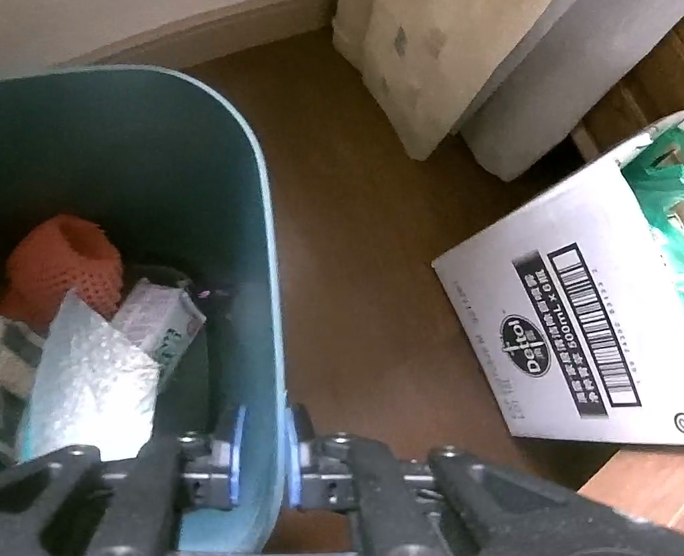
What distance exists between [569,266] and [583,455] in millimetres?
254

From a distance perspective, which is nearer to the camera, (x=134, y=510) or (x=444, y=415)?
(x=134, y=510)

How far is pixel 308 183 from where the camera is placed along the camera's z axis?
41.5 centimetres

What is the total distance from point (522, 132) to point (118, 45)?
0.341m

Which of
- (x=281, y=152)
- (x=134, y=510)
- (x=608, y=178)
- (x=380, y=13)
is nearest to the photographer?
(x=134, y=510)

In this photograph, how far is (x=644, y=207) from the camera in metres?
0.243

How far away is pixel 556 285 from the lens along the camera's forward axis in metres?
0.302

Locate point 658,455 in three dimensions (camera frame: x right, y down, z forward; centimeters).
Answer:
(21.6, 11.3, 26.6)

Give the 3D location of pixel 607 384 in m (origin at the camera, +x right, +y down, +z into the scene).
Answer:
(0.179, 0.068, 0.291)

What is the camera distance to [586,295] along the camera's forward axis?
0.919ft

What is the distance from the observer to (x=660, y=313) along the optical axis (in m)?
0.234

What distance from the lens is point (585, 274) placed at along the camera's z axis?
275 millimetres

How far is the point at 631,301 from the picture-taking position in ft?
0.819

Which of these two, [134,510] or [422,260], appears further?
[422,260]

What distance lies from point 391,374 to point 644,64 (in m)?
0.319

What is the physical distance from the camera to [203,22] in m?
0.360

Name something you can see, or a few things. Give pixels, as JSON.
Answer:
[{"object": "teal bin", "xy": [270, 271]}]

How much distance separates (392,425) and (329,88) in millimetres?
304
